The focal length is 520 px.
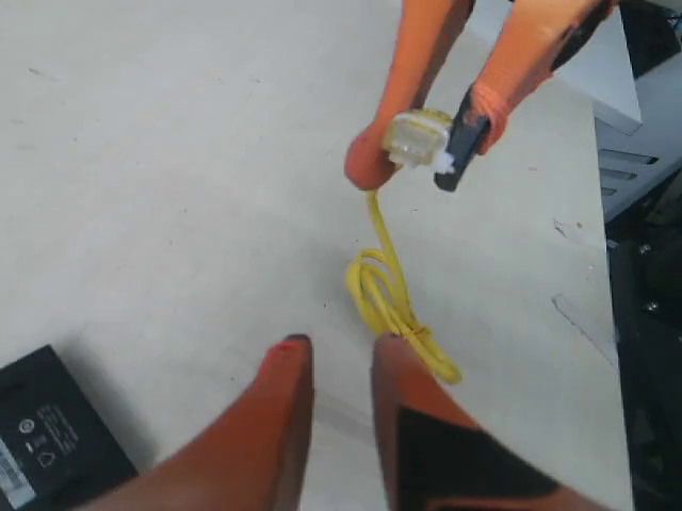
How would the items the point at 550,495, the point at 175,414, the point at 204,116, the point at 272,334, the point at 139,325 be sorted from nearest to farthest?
the point at 550,495 < the point at 175,414 < the point at 139,325 < the point at 272,334 < the point at 204,116

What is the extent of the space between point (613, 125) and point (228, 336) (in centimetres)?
68.6

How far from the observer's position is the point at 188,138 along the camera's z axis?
42.1 cm

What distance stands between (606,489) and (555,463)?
0.038 m

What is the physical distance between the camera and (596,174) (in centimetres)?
60.7

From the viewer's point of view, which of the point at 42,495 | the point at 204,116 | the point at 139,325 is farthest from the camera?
the point at 204,116

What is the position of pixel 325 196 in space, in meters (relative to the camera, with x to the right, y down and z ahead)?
(-0.012, -0.029, 0.432)

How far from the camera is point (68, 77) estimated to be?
0.420 meters

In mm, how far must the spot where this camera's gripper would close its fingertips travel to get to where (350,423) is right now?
212

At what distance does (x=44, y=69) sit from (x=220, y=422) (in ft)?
1.404

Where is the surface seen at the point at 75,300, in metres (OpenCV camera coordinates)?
(-0.154, 0.040, 0.308)

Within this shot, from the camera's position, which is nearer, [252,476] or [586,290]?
[252,476]

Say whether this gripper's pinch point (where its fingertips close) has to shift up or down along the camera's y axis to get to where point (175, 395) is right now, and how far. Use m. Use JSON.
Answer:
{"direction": "down", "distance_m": 0.059}

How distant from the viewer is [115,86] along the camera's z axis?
0.430 m

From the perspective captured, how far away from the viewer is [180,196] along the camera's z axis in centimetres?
38.2

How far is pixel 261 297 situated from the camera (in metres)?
0.350

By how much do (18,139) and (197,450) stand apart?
0.370 metres

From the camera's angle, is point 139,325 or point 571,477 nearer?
point 139,325

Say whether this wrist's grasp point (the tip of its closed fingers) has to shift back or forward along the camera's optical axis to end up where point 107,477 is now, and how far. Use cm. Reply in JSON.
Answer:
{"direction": "forward", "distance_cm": 11.8}

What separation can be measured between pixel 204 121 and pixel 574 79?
0.571 m

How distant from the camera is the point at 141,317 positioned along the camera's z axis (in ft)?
1.031

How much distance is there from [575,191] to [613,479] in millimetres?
309

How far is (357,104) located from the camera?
53.2 centimetres

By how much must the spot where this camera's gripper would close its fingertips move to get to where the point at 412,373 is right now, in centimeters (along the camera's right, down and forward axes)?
(1.2, -0.6, -2.3)

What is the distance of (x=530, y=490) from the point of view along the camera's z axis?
0.063 metres

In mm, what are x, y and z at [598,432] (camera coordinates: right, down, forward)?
(182, 142, 374)

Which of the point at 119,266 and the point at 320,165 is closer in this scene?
the point at 119,266
